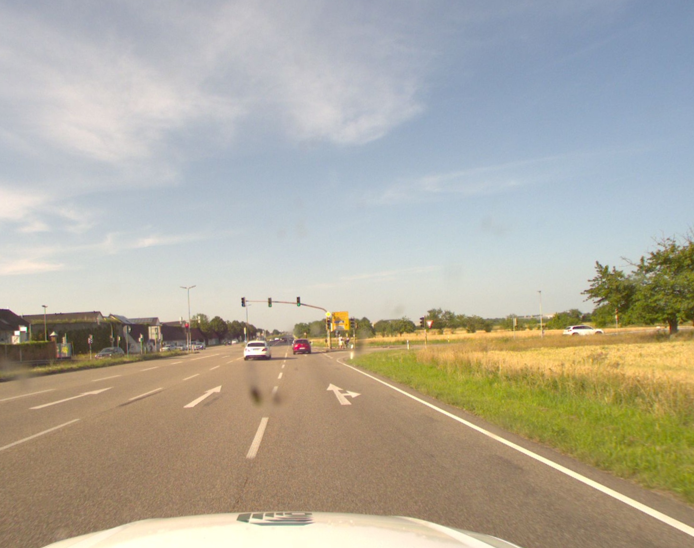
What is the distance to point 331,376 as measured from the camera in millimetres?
17335

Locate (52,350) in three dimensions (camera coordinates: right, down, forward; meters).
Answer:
(-29.21, 7.23, 40.84)

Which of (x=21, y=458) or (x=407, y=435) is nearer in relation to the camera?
(x=21, y=458)

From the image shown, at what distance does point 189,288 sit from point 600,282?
42.1 metres

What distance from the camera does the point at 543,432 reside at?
7.04 m

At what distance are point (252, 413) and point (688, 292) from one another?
117 ft

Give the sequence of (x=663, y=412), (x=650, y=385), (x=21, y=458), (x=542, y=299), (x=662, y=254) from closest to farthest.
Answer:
(x=21, y=458) < (x=663, y=412) < (x=650, y=385) < (x=662, y=254) < (x=542, y=299)

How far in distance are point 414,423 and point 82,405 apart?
25.3ft

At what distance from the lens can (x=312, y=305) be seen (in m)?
55.5

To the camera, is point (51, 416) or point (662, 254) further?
point (662, 254)

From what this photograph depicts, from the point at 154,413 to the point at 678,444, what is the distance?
333 inches

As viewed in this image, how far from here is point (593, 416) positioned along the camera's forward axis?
806 cm

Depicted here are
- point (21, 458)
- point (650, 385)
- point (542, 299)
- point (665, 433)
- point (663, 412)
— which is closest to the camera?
point (21, 458)

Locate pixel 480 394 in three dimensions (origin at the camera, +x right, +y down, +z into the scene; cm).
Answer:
(294, 278, 1097)

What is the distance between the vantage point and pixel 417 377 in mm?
15221

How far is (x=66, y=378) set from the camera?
17475 millimetres

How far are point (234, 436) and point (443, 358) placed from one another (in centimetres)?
1345

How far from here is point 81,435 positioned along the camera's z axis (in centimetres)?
655

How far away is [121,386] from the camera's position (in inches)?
551

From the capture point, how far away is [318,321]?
55.7 metres

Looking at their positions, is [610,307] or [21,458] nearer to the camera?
[21,458]

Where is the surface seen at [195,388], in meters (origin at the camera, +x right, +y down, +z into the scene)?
(-4.79, 3.52, 13.52)

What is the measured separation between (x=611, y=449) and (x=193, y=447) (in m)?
5.23
